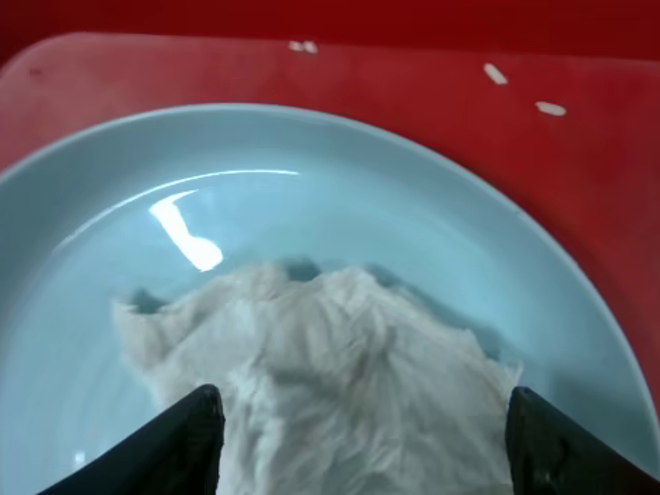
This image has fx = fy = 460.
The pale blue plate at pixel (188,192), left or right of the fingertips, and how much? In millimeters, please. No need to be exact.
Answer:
left: 44
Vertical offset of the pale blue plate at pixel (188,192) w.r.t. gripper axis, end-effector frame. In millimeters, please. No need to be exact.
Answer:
up: 35
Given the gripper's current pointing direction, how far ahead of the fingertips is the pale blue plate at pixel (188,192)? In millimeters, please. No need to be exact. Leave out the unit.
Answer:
36
